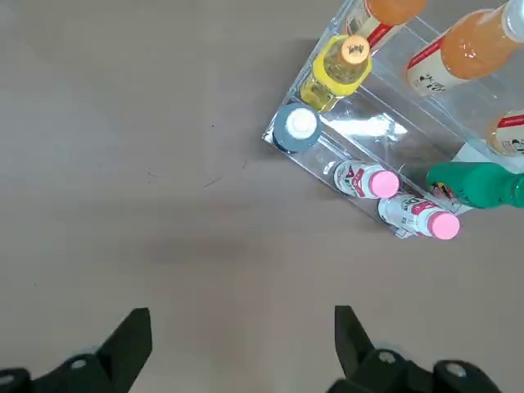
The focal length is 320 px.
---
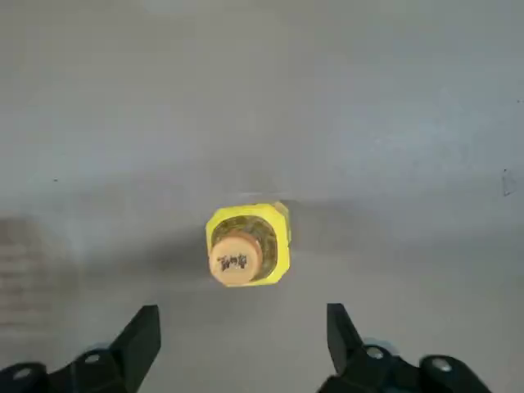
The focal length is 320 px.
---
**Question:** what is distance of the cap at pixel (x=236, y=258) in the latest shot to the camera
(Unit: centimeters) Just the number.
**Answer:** 18.3

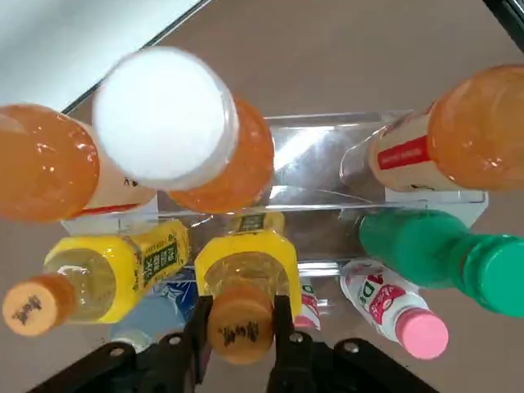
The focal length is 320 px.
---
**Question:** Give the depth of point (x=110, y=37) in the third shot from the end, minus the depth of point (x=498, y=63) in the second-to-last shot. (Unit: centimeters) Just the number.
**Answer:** 24.4

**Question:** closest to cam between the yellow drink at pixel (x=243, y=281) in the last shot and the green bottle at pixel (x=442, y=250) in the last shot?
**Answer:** yellow drink

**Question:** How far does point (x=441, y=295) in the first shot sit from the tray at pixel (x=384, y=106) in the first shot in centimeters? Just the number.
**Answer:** 42.5

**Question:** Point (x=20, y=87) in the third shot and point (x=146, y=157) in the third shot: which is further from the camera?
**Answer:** point (x=20, y=87) in the third shot

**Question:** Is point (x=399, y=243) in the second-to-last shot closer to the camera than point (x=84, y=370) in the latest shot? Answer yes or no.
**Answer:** No.

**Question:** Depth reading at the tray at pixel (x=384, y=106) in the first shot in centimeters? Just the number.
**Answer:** 55.2

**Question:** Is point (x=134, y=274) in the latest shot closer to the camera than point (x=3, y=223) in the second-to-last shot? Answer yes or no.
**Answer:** Yes.

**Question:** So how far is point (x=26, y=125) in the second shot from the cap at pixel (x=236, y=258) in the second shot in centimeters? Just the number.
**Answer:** 41.7

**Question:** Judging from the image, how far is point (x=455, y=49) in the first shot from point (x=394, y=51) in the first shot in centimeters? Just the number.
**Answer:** 12.0

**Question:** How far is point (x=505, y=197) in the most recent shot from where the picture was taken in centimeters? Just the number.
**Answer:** 46.7

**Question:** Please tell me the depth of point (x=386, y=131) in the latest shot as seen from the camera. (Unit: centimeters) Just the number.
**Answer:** 25.1

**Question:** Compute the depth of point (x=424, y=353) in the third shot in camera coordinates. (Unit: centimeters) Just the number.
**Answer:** 26.9

